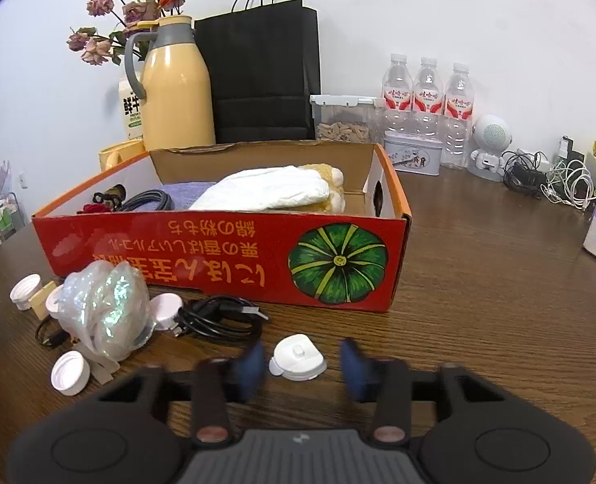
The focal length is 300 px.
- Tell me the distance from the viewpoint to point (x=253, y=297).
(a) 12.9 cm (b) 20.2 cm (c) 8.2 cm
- b
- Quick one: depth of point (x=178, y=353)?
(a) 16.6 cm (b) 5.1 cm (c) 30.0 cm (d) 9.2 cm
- a
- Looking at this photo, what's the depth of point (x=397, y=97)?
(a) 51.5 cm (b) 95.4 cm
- a
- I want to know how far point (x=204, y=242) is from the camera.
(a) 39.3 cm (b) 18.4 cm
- b
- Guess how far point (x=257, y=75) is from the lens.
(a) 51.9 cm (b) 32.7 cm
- a
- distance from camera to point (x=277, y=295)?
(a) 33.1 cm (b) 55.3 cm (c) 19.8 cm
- c
